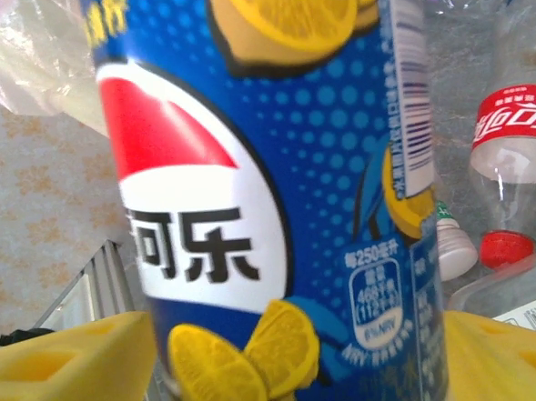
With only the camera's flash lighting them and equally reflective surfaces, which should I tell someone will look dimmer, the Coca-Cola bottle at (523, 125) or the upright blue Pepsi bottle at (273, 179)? the Coca-Cola bottle
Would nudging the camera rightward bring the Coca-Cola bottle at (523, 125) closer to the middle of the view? yes
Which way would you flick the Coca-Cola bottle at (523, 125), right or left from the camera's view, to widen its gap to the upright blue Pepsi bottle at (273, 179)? right
